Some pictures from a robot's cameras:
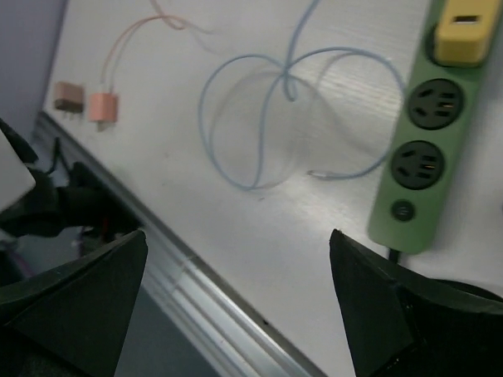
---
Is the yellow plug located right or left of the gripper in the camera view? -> Right
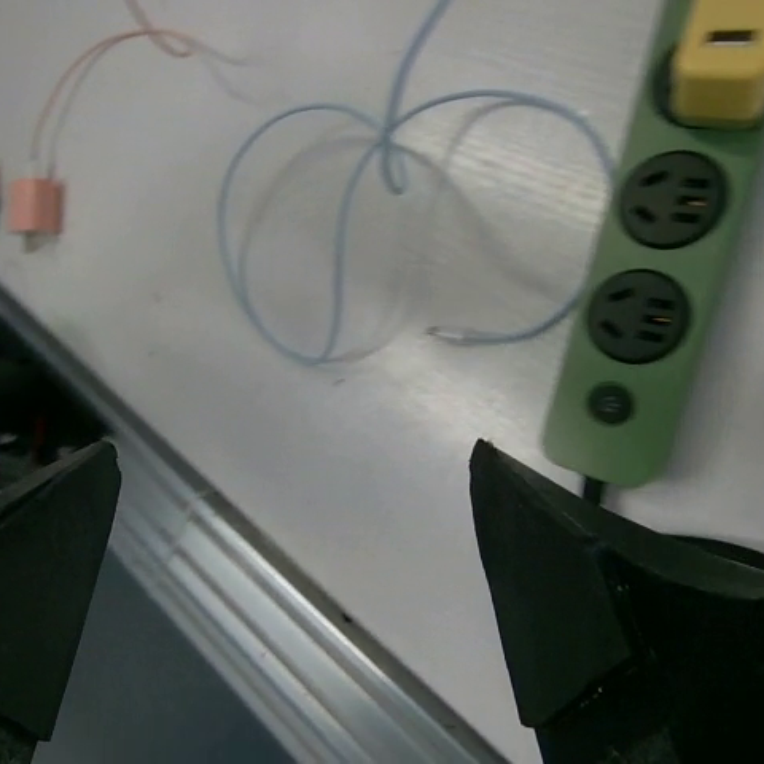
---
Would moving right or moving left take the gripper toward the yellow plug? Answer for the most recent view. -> Right
